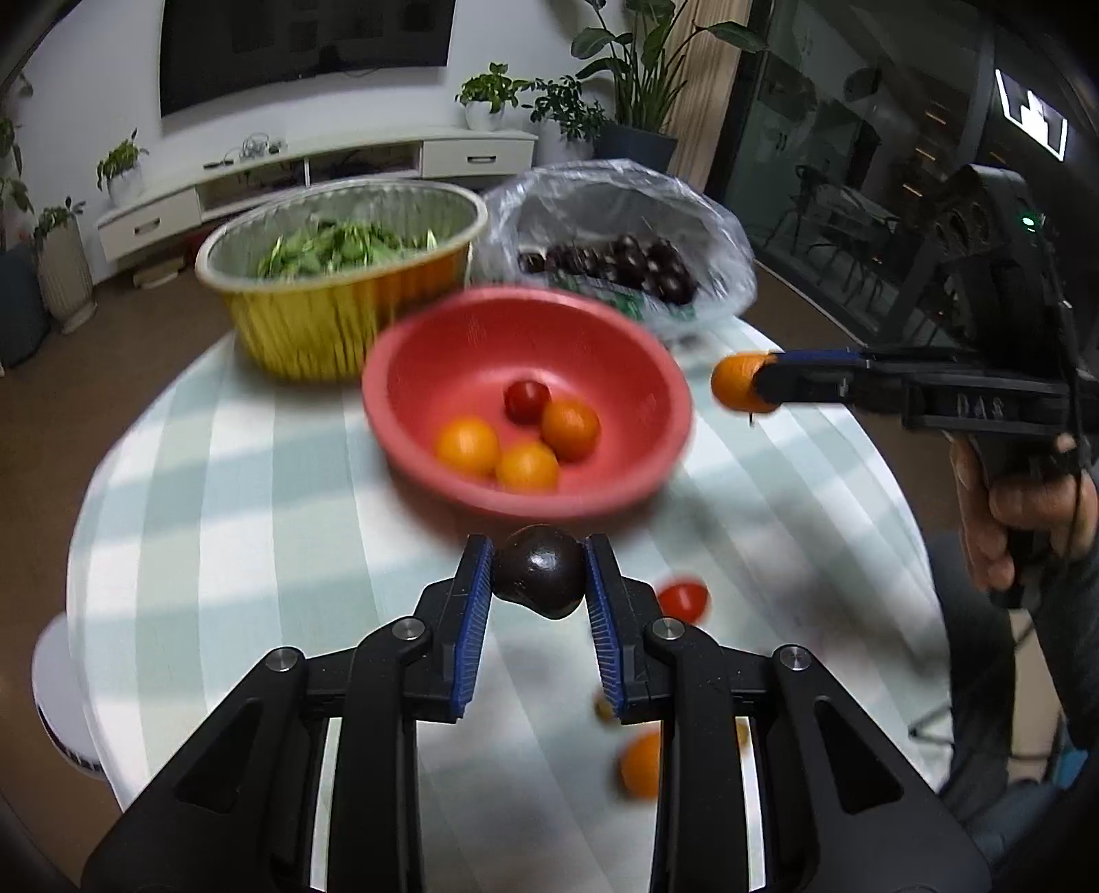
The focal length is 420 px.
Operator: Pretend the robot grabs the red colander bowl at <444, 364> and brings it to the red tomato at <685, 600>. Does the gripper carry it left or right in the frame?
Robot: right
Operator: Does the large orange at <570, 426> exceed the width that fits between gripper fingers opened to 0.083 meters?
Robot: no
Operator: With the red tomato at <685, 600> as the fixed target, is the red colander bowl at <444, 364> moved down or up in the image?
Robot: down
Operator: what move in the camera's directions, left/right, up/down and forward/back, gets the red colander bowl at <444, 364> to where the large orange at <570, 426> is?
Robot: 0.086 meters right / 0.045 meters down / 0.034 meters back
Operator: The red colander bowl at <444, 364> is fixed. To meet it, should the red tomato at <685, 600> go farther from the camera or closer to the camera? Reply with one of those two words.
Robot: farther
